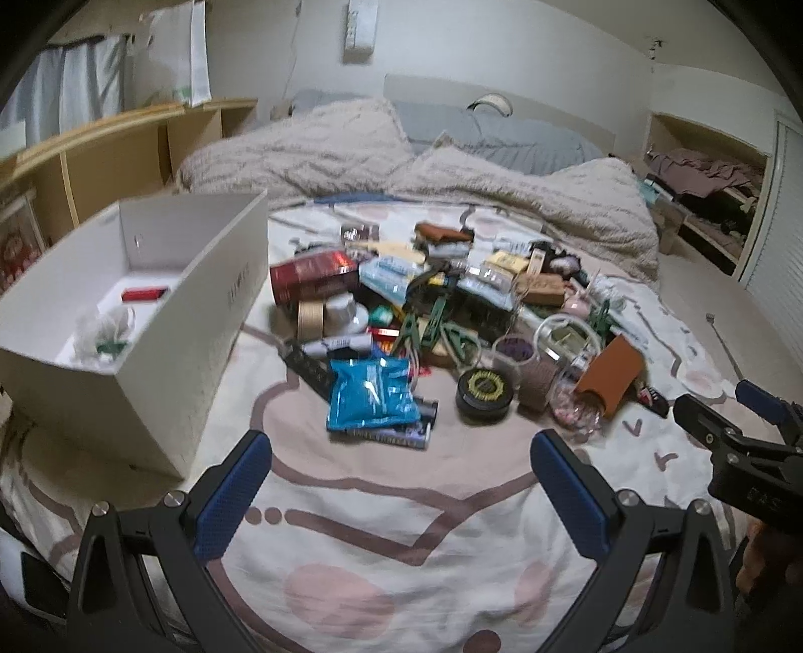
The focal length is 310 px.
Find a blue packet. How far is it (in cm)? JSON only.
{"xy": [372, 395], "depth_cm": 22.9}
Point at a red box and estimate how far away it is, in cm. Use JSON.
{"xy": [321, 275], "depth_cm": 28.6}
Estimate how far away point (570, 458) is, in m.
0.08
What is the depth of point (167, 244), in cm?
33.6
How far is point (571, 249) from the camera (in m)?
0.54
